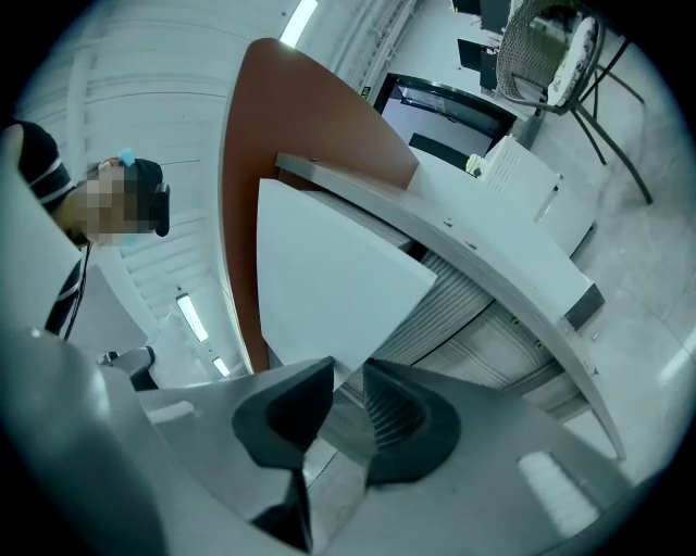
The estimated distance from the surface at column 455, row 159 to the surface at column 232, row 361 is 8.91 m.
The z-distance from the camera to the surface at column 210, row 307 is 2.54 m.
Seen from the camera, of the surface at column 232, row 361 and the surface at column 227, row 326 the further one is the surface at column 232, row 361.
